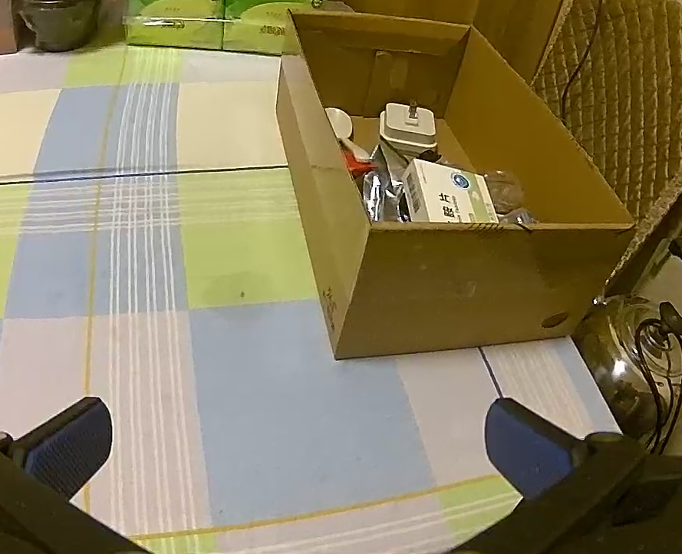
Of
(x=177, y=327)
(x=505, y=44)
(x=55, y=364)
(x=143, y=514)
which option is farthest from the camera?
(x=505, y=44)

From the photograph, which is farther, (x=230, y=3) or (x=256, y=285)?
(x=230, y=3)

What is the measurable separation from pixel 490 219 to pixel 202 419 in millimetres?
267

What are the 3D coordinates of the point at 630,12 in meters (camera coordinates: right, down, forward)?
(0.495, -0.436, 0.800)

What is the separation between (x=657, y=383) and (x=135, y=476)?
645 mm

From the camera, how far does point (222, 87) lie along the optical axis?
2.133 feet

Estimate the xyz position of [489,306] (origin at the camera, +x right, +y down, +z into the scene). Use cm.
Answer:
(10.7, 2.1, 40.4)

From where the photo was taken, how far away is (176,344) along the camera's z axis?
399mm

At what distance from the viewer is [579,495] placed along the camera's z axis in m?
0.076

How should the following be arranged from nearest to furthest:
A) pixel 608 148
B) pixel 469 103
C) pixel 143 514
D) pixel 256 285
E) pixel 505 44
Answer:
pixel 143 514, pixel 256 285, pixel 469 103, pixel 608 148, pixel 505 44

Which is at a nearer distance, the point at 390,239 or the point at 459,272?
the point at 390,239

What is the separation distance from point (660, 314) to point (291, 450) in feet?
1.863

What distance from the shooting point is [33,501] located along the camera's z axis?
0.225ft

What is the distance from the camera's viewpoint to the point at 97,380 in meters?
0.364

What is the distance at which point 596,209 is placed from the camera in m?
0.421

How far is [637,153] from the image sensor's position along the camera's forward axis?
0.820 metres

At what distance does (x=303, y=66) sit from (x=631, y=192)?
0.630 m

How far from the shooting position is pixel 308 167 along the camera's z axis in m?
0.465

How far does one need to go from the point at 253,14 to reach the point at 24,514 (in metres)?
0.713

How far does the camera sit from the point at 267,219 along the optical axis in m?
0.509

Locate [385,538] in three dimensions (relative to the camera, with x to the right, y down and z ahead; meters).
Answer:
(0.029, 0.162, 0.329)

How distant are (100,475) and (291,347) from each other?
0.165m

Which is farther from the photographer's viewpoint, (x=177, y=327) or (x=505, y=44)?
(x=505, y=44)
